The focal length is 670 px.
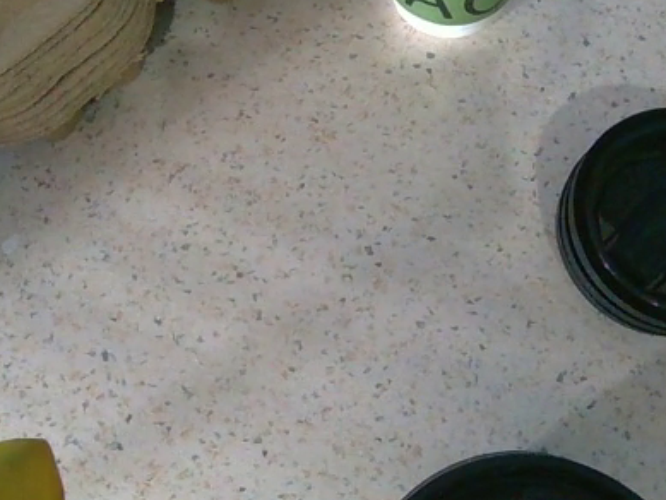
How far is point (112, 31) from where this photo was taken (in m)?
0.273

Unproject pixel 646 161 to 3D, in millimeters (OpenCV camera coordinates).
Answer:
(128, -36, 265)

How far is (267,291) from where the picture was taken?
0.300m

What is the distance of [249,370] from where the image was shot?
11.45 inches

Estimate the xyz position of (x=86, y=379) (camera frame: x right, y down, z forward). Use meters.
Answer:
(-0.105, 0.055, 0.296)

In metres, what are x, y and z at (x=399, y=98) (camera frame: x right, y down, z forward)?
(0.033, -0.074, 0.323)

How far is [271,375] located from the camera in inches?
11.38

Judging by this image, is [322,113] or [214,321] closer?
[214,321]

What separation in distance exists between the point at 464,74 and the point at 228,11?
0.416ft

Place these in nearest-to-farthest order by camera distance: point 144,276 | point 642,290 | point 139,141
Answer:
1. point 642,290
2. point 144,276
3. point 139,141

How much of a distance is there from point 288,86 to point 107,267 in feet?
0.398

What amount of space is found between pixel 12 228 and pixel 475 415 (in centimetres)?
22.7

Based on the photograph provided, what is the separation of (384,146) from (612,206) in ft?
0.355

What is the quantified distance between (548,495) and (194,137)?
0.236m

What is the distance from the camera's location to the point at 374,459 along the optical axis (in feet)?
0.903

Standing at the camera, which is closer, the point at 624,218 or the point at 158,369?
the point at 624,218

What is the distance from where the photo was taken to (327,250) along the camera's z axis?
30.3 cm

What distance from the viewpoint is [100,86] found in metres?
0.289

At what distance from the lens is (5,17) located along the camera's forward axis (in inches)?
11.86

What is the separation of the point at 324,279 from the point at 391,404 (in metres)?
0.061

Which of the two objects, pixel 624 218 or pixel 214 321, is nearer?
pixel 624 218

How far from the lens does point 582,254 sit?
0.828 feet

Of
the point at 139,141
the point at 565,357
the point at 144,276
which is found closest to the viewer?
the point at 565,357
